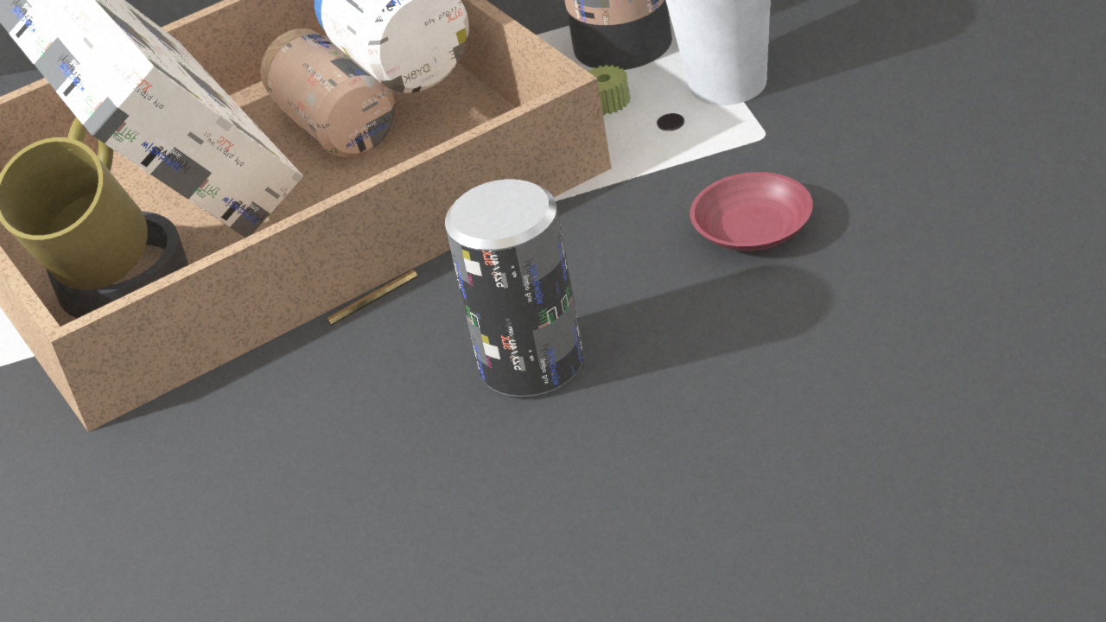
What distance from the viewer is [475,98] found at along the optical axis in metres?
1.44

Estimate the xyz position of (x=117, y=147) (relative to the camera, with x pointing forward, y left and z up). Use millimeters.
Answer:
(1192, 269, 101)

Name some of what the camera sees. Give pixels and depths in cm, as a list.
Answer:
- jar [327, 92]: 136.0 cm
- can [515, 287]: 111.5 cm

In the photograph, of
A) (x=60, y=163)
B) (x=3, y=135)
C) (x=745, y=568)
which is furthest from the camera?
(x=3, y=135)

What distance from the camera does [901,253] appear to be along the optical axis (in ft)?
4.03

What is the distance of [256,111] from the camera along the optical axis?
1.47 meters

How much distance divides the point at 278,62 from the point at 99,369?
318 mm

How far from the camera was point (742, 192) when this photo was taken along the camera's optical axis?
1287 millimetres

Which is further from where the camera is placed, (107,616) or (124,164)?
(124,164)

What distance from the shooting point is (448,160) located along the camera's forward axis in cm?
126.3

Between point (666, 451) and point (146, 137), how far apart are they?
0.38 metres

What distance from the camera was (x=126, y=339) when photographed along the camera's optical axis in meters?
1.19

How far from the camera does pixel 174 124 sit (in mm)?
1207

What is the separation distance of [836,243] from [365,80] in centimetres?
36.0

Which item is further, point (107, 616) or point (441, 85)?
point (441, 85)

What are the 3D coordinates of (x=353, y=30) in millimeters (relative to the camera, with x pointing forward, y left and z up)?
(1346, 139, 196)

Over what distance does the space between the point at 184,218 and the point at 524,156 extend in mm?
257

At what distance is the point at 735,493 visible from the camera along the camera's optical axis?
108.5cm
